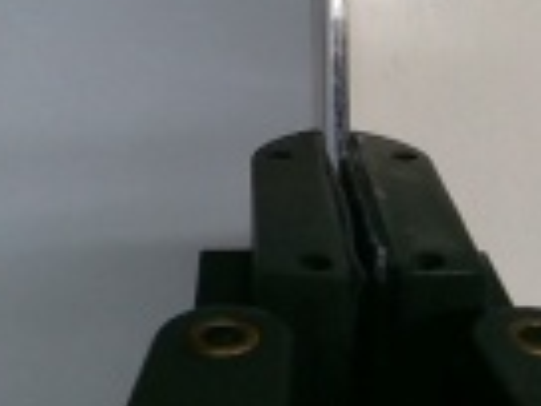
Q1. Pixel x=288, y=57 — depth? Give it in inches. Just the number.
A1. 9.2

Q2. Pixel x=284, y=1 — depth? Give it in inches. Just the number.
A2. 9.5

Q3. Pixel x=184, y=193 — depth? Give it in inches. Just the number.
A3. 8.1

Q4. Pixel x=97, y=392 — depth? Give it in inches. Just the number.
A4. 7.1

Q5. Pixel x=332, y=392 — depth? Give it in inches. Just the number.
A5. 3.2

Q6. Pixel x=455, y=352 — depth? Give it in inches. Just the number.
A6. 3.2

